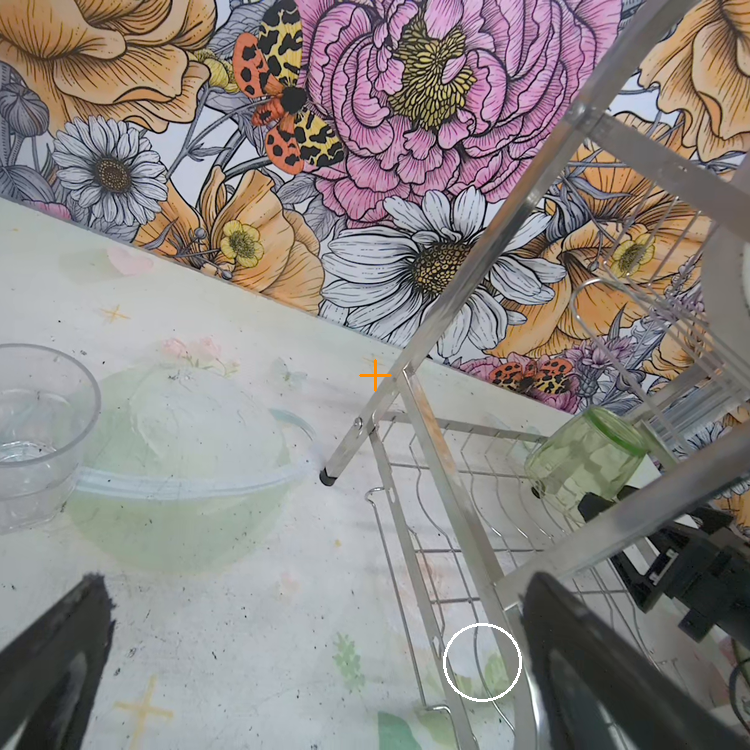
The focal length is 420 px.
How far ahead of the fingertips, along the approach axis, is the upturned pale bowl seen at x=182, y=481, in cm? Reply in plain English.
The fingertips would draw level with the upturned pale bowl seen at x=182, y=481 after a forward move of 20.9 centimetres.

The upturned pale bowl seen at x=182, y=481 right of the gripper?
No.

